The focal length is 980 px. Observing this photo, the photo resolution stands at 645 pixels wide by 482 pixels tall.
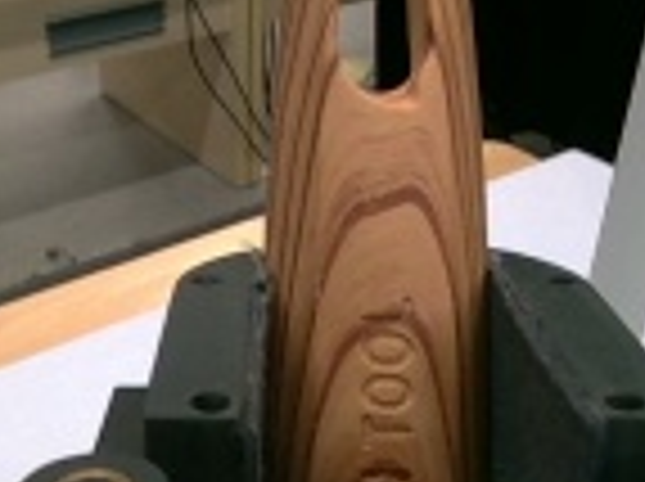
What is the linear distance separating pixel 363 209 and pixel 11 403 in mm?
405

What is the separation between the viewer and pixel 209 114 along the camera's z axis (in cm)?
201.9

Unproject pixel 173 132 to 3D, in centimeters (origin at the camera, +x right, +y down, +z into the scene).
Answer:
(-33.5, -24.0, 218.6)

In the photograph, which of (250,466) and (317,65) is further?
(317,65)

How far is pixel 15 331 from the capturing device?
0.536 m

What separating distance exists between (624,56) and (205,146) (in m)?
0.932

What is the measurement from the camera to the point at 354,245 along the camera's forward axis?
9.6cm

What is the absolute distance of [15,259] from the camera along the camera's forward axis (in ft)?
5.910

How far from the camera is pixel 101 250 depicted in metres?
1.830

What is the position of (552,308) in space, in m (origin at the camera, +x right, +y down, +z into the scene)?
(0.022, 0.007, 0.094)

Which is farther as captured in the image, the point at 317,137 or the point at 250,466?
the point at 317,137

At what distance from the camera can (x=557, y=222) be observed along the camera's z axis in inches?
24.99

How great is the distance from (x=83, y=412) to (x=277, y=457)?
38.1cm

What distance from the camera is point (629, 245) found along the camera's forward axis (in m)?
0.289

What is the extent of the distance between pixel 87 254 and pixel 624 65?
0.988m

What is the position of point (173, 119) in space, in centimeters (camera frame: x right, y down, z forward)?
(-33.1, -26.8, 216.3)

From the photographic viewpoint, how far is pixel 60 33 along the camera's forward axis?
1.642m

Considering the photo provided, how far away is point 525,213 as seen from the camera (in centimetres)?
64.5

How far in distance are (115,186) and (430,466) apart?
2006 millimetres

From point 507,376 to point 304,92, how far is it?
0.035 meters
